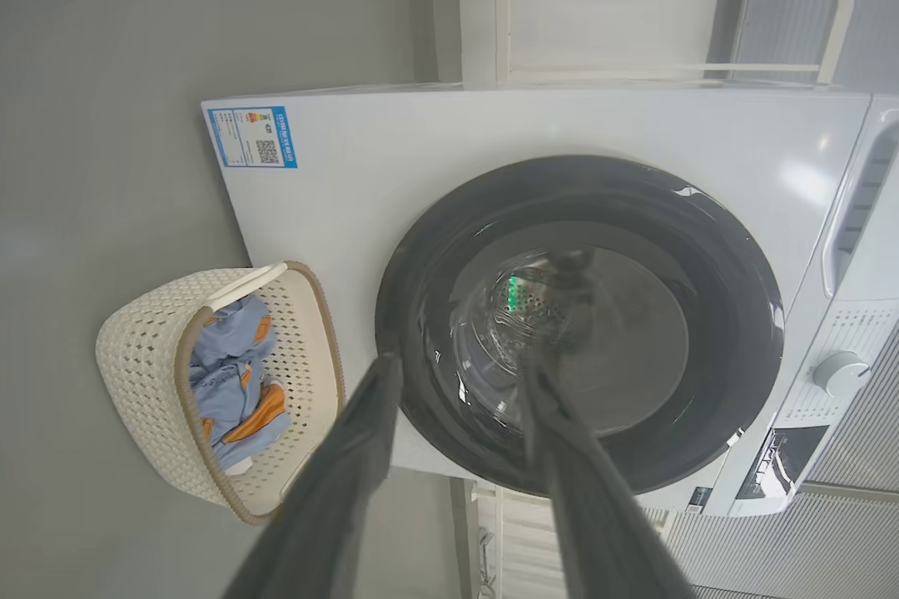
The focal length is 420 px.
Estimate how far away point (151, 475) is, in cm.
45.6
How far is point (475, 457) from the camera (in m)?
0.579
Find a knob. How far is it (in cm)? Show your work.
Position in the image: (841, 373)
Opposite edges: (825, 390), (858, 357)
Size in the image = sqrt((858 - 825)**2 + (390 - 357)**2) = 47 px
True size ~ 5.0 cm
Depth = focal length * true size / size in the image = 420 * 5.0 / 47 = 44.7 cm
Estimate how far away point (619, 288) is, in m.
0.479
